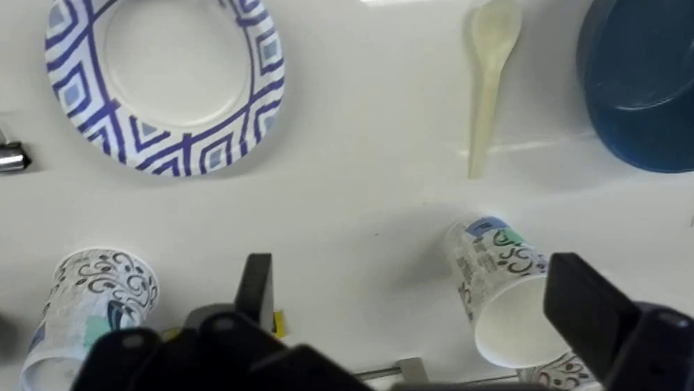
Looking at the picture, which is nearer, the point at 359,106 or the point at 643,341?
the point at 643,341

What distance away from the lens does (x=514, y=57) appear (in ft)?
1.304

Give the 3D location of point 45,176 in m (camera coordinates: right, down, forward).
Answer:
(-0.232, -0.015, 0.382)

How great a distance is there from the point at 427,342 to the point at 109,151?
35.5 centimetres

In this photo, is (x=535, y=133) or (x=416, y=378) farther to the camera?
(x=416, y=378)

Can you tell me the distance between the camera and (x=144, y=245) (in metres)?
0.424

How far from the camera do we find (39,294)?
1.410ft

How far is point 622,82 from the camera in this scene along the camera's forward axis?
41.7 cm

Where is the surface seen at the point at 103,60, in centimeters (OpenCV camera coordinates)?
(-16.7, -9.3, 34.4)

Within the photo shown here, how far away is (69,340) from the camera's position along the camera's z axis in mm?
335

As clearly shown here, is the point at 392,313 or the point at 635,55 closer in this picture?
the point at 635,55

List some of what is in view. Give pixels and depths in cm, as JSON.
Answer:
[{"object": "patterned dish", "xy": [177, 56], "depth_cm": 35.4}, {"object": "clip", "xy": [2, 158], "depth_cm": 35.9}, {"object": "pale spoon", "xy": [489, 77], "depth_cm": 39.6}]

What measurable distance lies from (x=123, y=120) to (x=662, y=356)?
349 millimetres

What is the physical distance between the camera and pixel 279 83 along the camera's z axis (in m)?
0.342

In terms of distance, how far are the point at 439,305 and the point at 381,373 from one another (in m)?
0.099

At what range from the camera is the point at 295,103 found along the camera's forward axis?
0.388 m

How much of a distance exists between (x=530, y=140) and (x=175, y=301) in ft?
1.113

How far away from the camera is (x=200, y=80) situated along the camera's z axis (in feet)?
1.193
